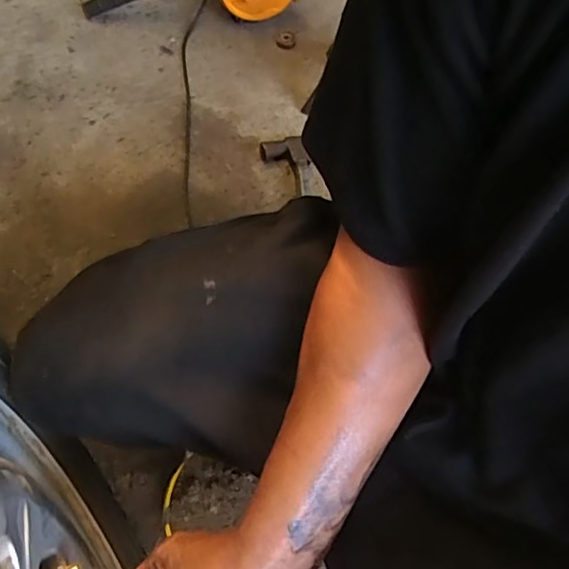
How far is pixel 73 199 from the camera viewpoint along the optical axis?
2.734 ft

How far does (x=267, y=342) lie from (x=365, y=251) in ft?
0.368

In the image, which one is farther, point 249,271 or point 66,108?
point 66,108

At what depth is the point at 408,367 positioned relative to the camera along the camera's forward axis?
0.371m

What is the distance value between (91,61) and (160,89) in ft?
0.481

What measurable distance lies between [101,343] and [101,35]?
78.7 cm

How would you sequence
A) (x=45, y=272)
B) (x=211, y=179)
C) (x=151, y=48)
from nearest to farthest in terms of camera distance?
1. (x=45, y=272)
2. (x=211, y=179)
3. (x=151, y=48)

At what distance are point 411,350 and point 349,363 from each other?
4.1cm

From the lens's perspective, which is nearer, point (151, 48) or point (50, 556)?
point (50, 556)

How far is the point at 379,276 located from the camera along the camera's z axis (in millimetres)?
362

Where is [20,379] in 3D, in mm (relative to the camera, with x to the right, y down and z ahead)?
(-214, 77, 420)

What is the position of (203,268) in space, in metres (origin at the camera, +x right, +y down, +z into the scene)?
(-0.067, -0.014, 0.436)

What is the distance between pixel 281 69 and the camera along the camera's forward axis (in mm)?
953

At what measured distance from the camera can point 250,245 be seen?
1.465 ft

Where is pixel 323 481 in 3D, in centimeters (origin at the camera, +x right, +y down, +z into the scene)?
(2.4, 12.8, 36.6)

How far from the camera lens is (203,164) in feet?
2.861

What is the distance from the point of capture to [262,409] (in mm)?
429

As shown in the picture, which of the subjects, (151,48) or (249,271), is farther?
(151,48)

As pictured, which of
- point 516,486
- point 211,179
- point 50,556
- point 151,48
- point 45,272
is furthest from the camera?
point 151,48

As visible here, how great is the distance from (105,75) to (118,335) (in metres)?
0.679

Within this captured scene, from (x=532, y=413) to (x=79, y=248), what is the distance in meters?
0.674

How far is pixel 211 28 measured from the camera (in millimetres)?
976

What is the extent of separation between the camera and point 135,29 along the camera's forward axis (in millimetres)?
985
